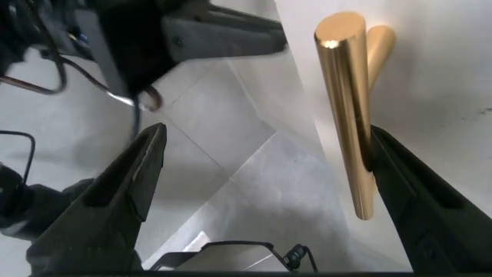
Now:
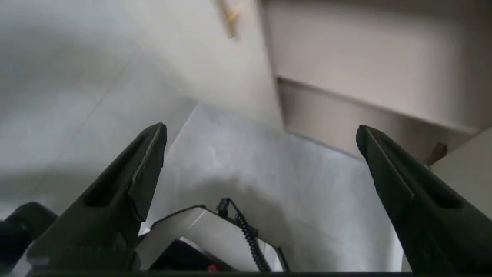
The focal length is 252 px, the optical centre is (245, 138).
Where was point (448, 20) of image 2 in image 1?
out of view
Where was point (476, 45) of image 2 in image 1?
out of view
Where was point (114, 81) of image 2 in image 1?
[181, 90]
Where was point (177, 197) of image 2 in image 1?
[223, 233]
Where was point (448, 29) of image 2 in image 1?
out of view
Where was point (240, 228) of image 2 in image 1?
out of view
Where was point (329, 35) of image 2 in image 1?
out of view
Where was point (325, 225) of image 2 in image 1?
out of view
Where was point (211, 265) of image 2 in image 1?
out of view
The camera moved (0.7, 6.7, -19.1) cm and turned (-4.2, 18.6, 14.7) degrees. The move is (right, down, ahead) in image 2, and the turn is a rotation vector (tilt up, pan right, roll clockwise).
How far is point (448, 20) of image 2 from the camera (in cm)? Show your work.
Same point in image 1: out of view, so can't triangulate
Depth by eye ≈ 53.0 cm
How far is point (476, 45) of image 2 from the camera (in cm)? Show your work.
Same point in image 1: out of view, so can't triangulate
Depth by eye ≈ 49.8 cm
